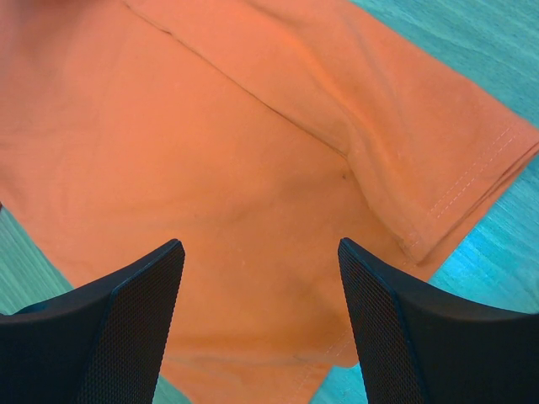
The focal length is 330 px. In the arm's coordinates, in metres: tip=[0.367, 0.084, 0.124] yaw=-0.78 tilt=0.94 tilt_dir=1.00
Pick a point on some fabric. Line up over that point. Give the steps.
Fabric: at (253, 186)
Spot straight below the gripper: (304, 234)
Gap right in the image ≈ -0.039 m
Gap up in the image ≈ 0.038 m
Image right, in the arm's axes = (cos(yaw), sin(yaw)) = (cos(-0.78), sin(-0.78)) = (0.711, -0.703)
Image up, in the arm's axes = (-sin(yaw), cos(yaw)) = (0.703, 0.711)
Move = gap right × image right + gap up × image up = -0.039 × (0.711, -0.703) + 0.038 × (0.703, 0.711) = (-0.001, 0.054) m
Target = tip + move = (0.367, 0.084) + (-0.001, 0.054) = (0.366, 0.138) m
Length of the move = √((-0.001)² + 0.054²) = 0.054 m
Already lined up (within 0.02 m)? 0.054 ≥ 0.02, so no
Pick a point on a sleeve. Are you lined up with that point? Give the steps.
Sleeve: at (455, 168)
Spot straight below the gripper: (304, 234)
Gap right in the image ≈ 0.102 m
Gap up in the image ≈ 0.043 m
Image right, in the arm's axes = (cos(yaw), sin(yaw)) = (cos(-0.78), sin(-0.78)) = (0.711, -0.703)
Image up, in the arm's axes = (-sin(yaw), cos(yaw)) = (0.703, 0.711)
Move = gap right × image right + gap up × image up = 0.102 × (0.711, -0.703) + 0.043 × (0.703, 0.711) = (0.103, -0.041) m
Target = tip + move = (0.367, 0.084) + (0.103, -0.041) = (0.470, 0.043) m
Length of the move = √(0.103² + (-0.041)²) = 0.111 m
Lined up (within 0.02 m)? 0.111 ≥ 0.02, so no
